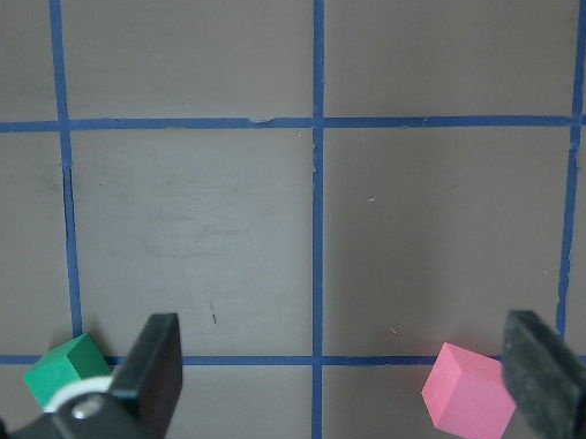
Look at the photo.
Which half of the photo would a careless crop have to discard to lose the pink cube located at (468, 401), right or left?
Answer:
right
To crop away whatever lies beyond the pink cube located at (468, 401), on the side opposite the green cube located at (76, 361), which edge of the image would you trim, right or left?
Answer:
right
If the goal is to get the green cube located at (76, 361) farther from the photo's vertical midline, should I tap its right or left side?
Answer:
right
